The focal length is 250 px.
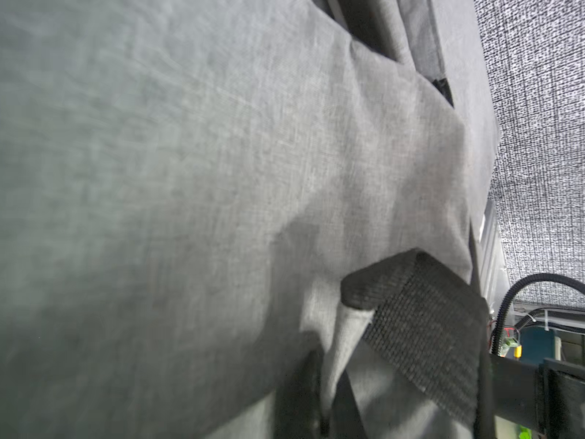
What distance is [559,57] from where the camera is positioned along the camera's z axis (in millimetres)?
299

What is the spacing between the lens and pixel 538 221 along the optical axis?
0.42 meters

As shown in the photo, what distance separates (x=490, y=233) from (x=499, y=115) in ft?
0.64

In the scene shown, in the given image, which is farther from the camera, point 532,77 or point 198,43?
point 532,77

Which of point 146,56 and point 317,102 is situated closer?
point 146,56

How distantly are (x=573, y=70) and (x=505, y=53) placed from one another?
0.09m

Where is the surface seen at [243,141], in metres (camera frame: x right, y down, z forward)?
(-0.013, -0.020, 0.070)

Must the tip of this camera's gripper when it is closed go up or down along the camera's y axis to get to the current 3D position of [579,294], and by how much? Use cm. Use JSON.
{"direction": "down", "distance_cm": 9.6}

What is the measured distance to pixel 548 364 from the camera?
21.9cm

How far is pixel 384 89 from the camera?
0.10 metres

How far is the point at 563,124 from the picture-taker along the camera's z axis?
331mm

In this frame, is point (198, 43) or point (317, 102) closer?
point (198, 43)

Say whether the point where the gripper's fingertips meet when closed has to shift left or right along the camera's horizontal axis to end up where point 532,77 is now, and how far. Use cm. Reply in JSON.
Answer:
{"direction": "right", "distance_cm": 34.0}

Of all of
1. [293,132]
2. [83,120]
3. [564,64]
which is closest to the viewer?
[83,120]

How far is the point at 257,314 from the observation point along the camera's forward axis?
87 mm

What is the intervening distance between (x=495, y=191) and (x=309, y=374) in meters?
0.54

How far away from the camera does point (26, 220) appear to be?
0.05 m

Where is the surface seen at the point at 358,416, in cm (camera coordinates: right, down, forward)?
(1.7, 4.7, 6.1)

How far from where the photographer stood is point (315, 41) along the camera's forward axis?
0.08 metres

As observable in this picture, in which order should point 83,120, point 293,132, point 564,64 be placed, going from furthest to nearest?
1. point 564,64
2. point 293,132
3. point 83,120

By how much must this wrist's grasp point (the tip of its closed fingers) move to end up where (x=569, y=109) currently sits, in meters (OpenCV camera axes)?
(0.392, -0.200, 0.224)

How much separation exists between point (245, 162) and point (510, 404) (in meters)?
0.35

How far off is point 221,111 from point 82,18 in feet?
0.10

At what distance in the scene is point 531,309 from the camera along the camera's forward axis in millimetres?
543

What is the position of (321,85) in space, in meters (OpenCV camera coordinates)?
(0.011, -0.044, 0.085)

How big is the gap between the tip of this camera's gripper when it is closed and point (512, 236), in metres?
0.58
